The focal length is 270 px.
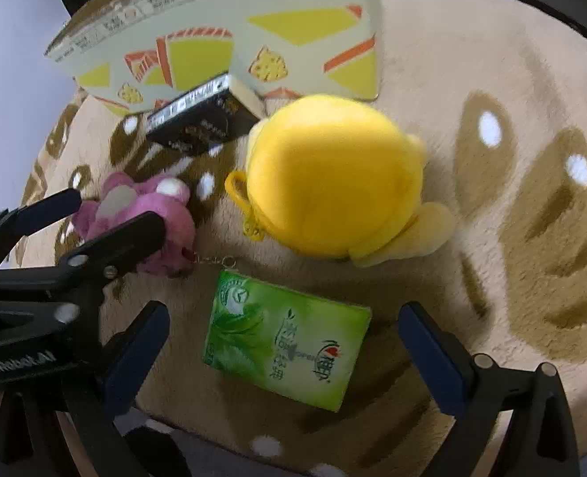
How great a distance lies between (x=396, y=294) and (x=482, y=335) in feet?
0.19

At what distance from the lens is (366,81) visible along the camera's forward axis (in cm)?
13.4

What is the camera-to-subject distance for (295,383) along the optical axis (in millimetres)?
113

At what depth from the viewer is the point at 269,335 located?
11.7 centimetres

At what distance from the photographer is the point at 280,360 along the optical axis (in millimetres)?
115

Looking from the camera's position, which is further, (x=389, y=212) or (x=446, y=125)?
(x=446, y=125)

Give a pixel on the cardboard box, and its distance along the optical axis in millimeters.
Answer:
(241, 20), 102 millimeters

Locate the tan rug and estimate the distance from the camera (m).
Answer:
[484, 108], 0.134 m

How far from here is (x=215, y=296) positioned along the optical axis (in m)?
0.13

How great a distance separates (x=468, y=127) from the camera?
0.14 metres

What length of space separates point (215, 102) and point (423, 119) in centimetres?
12.3

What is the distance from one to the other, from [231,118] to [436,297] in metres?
0.15

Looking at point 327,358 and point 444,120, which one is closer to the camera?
point 327,358

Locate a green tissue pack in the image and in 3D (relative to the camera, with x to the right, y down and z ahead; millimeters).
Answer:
[285, 352], at (-3, 51, 115)

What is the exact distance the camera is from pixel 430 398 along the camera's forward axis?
4.63 inches

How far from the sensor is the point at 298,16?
0.10 m

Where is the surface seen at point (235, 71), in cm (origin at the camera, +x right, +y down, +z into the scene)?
(-3.5, -10.3, 14.4)

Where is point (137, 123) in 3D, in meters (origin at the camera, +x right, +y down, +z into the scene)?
(-0.144, -0.105, 0.207)

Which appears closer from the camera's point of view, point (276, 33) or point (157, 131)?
point (276, 33)
